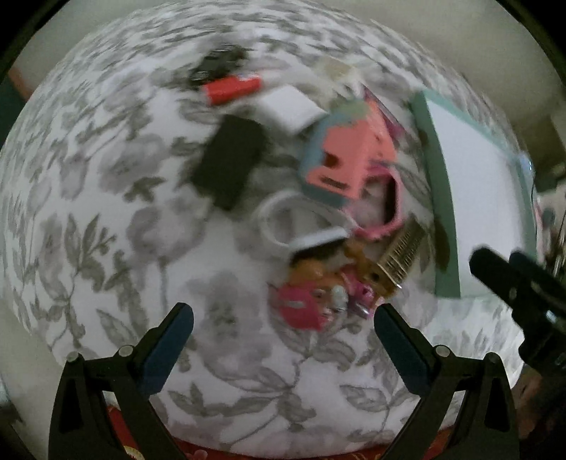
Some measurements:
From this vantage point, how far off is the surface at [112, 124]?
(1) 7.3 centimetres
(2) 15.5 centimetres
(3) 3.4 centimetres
(2)
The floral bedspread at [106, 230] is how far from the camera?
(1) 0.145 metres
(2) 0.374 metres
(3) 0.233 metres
(1)
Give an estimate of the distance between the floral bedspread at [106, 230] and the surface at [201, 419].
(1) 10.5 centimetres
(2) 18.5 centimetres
(2)
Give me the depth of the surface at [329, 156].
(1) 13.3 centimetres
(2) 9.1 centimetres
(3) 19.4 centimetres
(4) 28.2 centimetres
(1)
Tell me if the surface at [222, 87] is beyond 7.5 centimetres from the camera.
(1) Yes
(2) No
(1)
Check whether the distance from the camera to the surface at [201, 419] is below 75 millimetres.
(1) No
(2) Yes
(1)
